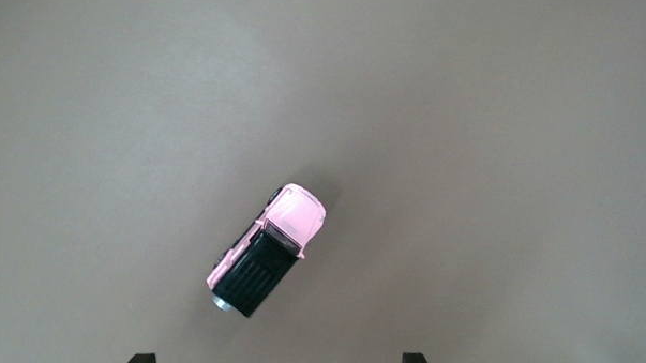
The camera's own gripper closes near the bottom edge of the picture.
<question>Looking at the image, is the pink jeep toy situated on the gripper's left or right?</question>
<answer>left</answer>
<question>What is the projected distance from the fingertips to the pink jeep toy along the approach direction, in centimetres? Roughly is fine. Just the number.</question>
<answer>20</answer>
